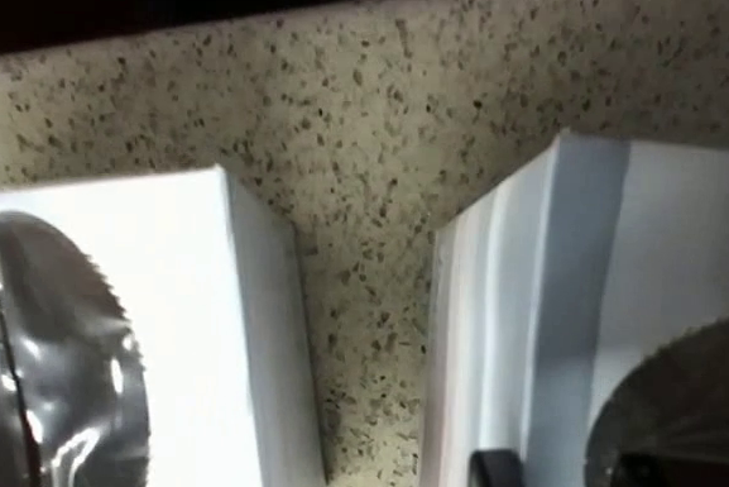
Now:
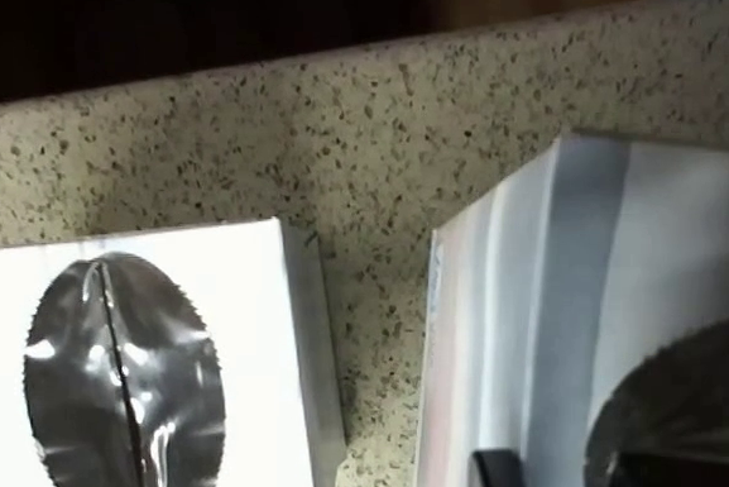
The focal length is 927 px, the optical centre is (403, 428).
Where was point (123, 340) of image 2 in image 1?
[16, 331]
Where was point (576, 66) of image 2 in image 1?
[609, 23]
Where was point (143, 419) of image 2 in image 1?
[43, 436]
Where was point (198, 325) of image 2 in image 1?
[114, 310]
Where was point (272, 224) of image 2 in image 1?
[212, 175]
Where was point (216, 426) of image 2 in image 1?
[138, 447]
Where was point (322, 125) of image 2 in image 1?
[302, 93]
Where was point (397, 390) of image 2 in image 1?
[390, 416]
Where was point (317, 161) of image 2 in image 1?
[295, 136]
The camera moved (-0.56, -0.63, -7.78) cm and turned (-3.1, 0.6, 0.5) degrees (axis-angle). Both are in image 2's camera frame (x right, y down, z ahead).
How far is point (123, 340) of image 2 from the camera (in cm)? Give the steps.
In image 1: (16, 331)
Lens distortion: small
Without the rotation = (16, 331) rotated by (3.1, -0.6, -0.5) degrees = (1, 283)
Parallax in x = 1 - 123 = -122 px
Pixels from centre = 1 - 403 = -402 px
Depth = (focal length * move right - pixels from centre * move ahead) / parallax = (927 * (-0.56) - (-402) * (-7.78)) / (-122) = (-519.12 - 3127.56) / (-122) = -3646.68 / (-122) = 29.9 cm
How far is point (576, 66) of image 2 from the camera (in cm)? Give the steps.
In image 1: (609, 23)
Lens distortion: small
Without the rotation = (609, 23) rotated by (3.1, -0.6, -0.5) degrees = (600, -39)
Parallax in y = -39 - 66 = -105 px
Pixels from centre = -39 - 428 = -467 px
Depth = (focal length * move down - pixels from centre * move ahead) / parallax = (927 * (-0.63) - (-467) * (-7.78)) / (-105) = (-584.01 - 3633.26) / (-105) = -4217.27 / (-105) = 40.2 cm
